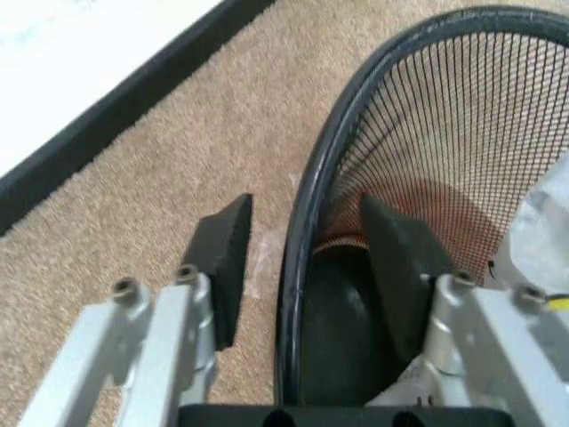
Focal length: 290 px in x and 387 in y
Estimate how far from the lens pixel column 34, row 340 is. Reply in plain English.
Seen from the camera, pixel column 34, row 340 lies at a depth of 12 inches.
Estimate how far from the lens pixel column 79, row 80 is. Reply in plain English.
Seen from the camera, pixel column 79, row 80 lies at a depth of 11 inches.
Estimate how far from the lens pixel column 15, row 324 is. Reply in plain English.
Seen from the camera, pixel column 15, row 324 lies at a depth of 12 inches.
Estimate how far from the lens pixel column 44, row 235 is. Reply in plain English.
Seen from the camera, pixel column 44, row 235 lies at a depth of 12 inches.
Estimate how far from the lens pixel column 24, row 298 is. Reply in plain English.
Seen from the camera, pixel column 24, row 298 lies at a depth of 12 inches.
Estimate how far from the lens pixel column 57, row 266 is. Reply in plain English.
Seen from the camera, pixel column 57, row 266 lies at a depth of 12 inches.
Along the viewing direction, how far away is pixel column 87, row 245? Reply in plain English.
The camera sees pixel column 87, row 245 at a depth of 13 inches.
